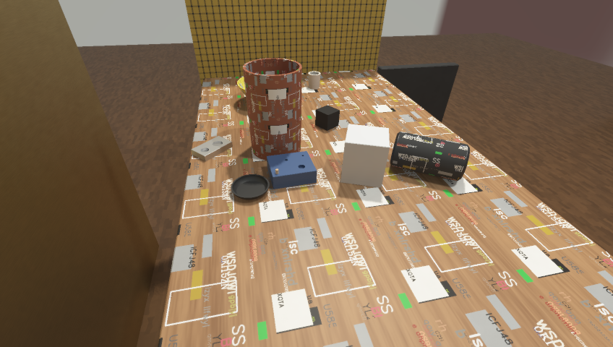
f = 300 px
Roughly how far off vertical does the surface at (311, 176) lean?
0 degrees
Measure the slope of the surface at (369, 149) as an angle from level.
89 degrees
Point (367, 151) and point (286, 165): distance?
0.14m
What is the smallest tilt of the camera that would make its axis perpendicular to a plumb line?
36 degrees
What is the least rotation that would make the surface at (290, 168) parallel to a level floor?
0 degrees
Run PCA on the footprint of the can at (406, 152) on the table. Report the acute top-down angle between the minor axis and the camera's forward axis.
22 degrees
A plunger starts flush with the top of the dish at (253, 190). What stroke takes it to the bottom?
0.01m
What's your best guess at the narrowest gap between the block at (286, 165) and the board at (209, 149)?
0.11m
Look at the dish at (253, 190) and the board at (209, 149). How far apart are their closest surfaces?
0.10m
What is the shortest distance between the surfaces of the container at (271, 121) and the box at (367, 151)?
0.09m
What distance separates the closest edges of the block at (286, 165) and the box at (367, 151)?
0.04m
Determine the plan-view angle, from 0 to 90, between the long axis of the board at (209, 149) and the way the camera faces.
35 degrees
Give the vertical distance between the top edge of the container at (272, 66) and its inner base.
0.16m
